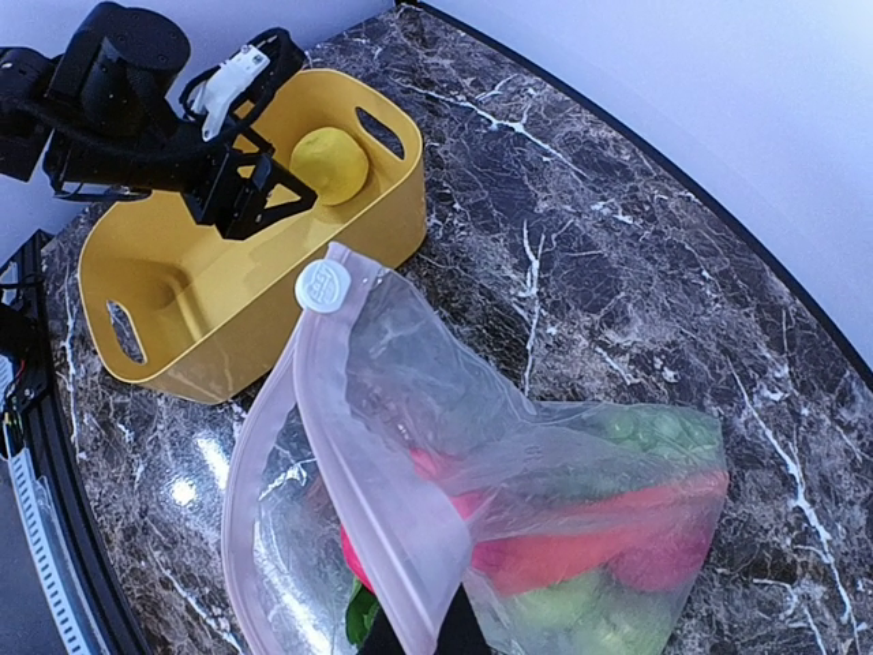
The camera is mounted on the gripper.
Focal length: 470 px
Query: If a vertical line swept across the image from right to left, which would it hit last: the white slider at (323, 285) or the orange-red carrot at (587, 546)?
Result: the white slider
Query: Seen from the camera, does reaching the orange-red carrot at (587, 546) from its left put the hand between the white slider at (323, 285) and the orange-red carrot at (587, 546)?
Result: yes
Query: If two balls were rolled at equal speed straight from the camera, one to the white slider at (323, 285) and one to the orange-red carrot at (587, 546), which object would be hit first, the orange-red carrot at (587, 546) or the white slider at (323, 285)?
Result: the white slider
